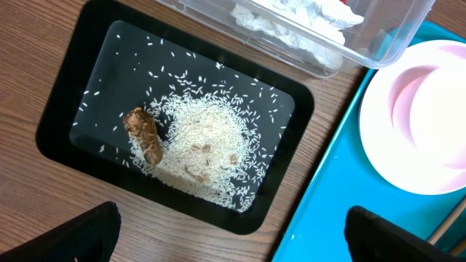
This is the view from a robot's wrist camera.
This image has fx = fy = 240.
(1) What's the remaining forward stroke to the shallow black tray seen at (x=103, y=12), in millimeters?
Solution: 221 millimeters
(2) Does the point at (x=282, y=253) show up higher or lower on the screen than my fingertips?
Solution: lower
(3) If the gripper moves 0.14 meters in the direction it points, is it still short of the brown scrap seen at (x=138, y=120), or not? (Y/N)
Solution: Y
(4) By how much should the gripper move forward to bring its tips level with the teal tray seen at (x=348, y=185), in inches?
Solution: 6.9 inches
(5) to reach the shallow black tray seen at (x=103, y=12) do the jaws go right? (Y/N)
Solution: N
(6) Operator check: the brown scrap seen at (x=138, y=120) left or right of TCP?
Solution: left
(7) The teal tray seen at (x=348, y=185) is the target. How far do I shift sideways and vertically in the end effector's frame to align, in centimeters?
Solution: right by 15.1 centimeters and down by 12.7 centimeters
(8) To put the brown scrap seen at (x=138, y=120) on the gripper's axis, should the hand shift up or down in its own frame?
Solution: down
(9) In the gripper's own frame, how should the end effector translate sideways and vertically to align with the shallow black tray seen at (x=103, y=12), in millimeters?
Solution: left by 145 millimeters and up by 77 millimeters
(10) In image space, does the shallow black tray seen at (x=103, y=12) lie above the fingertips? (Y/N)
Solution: Y
